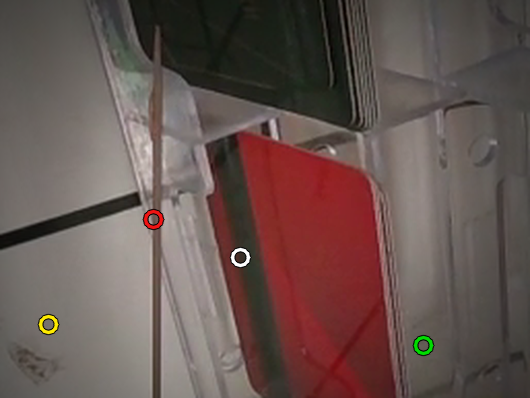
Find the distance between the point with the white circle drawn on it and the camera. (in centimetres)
about 19.6 cm

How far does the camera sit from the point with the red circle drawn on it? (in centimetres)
about 19.5 cm

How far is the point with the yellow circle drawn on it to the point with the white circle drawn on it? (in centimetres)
about 4.9 cm

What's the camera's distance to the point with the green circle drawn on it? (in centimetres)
about 26.2 cm

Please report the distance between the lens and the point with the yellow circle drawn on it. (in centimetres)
about 19.2 cm

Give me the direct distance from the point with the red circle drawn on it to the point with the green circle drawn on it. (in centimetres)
about 10.8 cm

